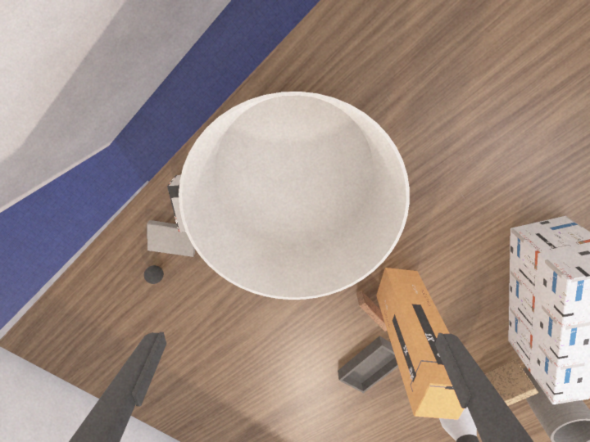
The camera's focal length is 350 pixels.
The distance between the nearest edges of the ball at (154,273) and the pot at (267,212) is 12.4 cm.
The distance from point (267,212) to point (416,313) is 21.6 cm.
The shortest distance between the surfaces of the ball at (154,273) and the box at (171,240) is 2.4 cm.
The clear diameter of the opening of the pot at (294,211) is 21.5 cm.
